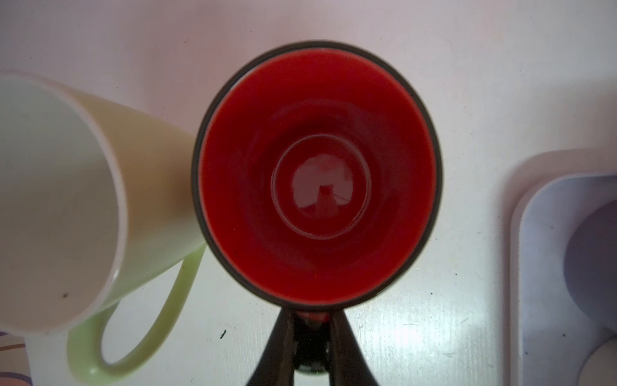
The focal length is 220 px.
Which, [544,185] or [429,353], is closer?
[544,185]

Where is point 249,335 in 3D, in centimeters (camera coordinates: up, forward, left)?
(-11.1, 17.6, 5.0)

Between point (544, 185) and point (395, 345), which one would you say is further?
point (395, 345)

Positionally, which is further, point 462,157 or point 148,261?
point 462,157

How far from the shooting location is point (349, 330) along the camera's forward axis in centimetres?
6.9

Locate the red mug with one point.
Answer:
(320,180)

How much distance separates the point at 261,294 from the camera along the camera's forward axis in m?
0.07

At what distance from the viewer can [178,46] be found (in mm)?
165

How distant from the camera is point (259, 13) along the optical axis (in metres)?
0.16

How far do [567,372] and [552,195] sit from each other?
4.68 inches

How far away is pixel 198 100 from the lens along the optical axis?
167 millimetres

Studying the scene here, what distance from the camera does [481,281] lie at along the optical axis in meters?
0.15

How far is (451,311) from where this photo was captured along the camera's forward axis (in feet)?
0.52

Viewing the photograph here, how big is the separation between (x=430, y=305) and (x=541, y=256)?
0.262 feet

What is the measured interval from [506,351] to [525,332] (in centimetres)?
1.9

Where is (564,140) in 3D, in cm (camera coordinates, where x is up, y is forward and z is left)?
(3.1, 14.3, -16.9)

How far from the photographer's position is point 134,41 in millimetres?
168

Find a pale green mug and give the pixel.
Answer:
[67,200]

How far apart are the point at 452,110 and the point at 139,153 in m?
0.18
